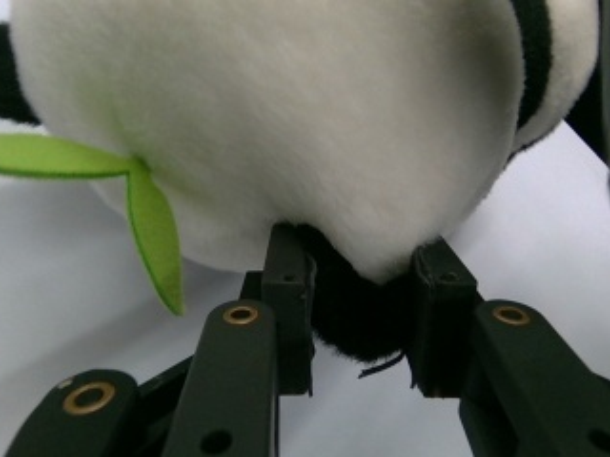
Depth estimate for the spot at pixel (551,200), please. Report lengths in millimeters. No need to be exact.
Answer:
333
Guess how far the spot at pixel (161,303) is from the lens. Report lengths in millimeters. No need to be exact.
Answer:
157
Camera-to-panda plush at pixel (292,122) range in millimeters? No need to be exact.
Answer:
91
